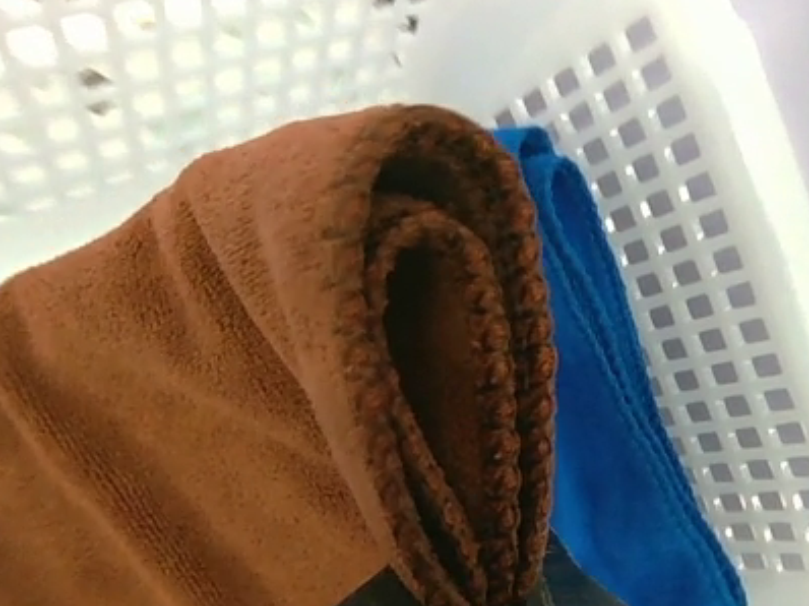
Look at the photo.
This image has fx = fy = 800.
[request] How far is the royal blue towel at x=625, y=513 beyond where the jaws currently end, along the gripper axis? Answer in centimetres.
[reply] 6.0 centimetres
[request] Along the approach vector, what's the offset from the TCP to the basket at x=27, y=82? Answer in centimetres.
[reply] 9.4 centimetres
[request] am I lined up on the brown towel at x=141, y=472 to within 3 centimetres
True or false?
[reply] False
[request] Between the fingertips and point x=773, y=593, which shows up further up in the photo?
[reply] The fingertips
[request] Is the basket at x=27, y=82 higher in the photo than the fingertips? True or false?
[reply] True
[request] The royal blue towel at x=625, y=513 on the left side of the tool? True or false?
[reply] False
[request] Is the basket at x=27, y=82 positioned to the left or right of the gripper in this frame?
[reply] Left
